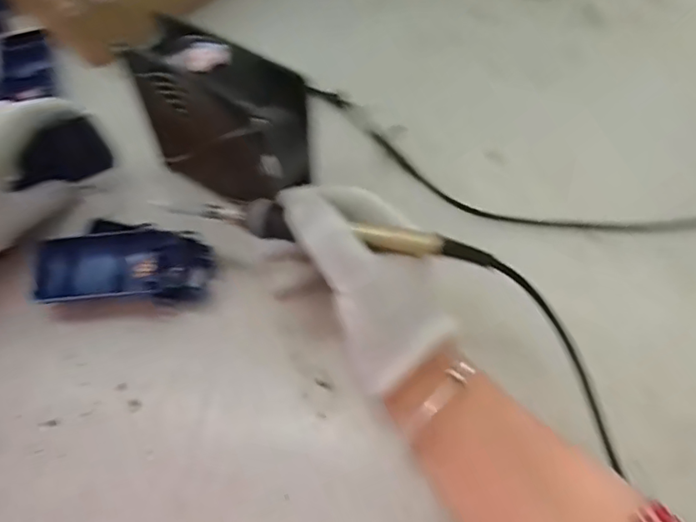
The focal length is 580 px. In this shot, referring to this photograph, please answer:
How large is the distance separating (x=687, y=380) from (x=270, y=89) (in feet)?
0.997

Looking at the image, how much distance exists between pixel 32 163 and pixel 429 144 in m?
0.297

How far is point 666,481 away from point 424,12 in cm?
41.8

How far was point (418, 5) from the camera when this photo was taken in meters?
0.539

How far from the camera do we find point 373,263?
32.3cm

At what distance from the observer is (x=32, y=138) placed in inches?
14.79

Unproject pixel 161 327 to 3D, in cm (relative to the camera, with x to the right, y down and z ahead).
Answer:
(-12.2, 4.3, 37.8)

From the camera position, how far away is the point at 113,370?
361 mm

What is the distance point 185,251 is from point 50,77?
213mm

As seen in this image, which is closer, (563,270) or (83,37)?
(563,270)

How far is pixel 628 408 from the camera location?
34.8 cm

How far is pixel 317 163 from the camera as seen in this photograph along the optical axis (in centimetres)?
39.3

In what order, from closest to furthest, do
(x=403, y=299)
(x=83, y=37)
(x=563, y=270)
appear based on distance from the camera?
1. (x=403, y=299)
2. (x=563, y=270)
3. (x=83, y=37)

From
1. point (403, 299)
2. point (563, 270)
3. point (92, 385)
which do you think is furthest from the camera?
point (563, 270)

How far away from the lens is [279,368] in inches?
14.61

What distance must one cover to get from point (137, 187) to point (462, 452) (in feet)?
0.942

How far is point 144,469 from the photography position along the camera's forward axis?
33.8 centimetres

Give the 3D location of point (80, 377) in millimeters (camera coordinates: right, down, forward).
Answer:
(-166, 72, 358)

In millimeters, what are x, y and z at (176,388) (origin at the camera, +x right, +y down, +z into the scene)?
(-107, 79, 361)

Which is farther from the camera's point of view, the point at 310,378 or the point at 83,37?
the point at 83,37

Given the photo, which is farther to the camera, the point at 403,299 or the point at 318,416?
the point at 318,416

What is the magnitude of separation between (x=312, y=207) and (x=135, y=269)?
0.436 feet

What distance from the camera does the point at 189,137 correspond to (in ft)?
1.228
